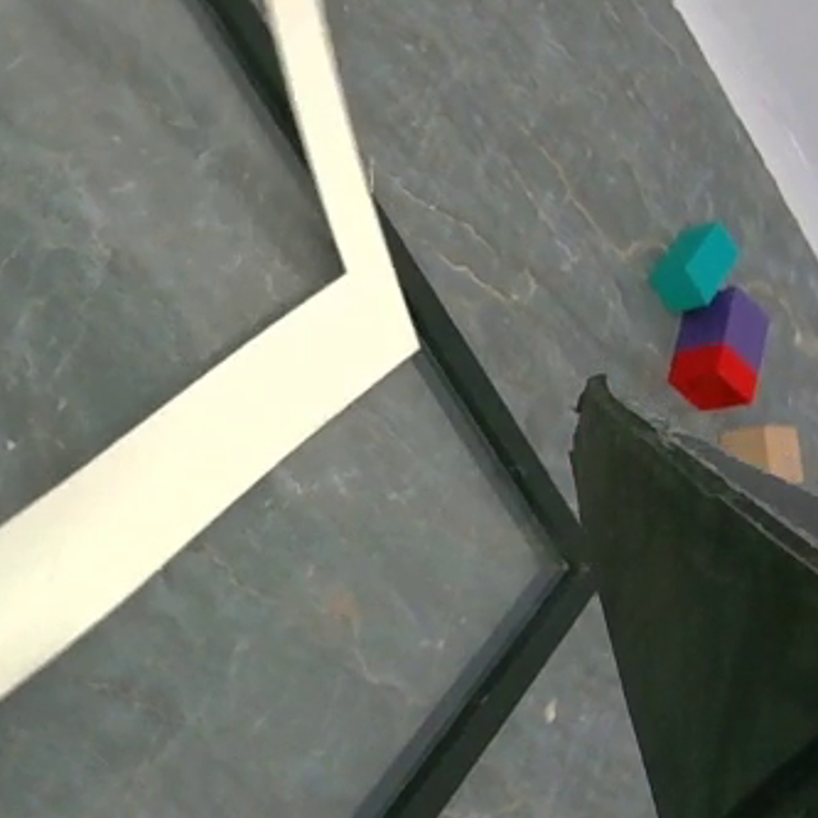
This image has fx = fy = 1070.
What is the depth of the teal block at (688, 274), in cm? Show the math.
True size ~ 5.3 cm
Edges: (662, 301), (728, 235)
Size in the image = sqrt((728 - 662)**2 + (301 - 235)**2) = 93 px
Depth = focal length * true size / size in the image = 1070 * 5.3 / 93 = 61.0 cm
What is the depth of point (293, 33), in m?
0.477
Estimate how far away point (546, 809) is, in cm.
46.5
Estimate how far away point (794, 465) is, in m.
0.573
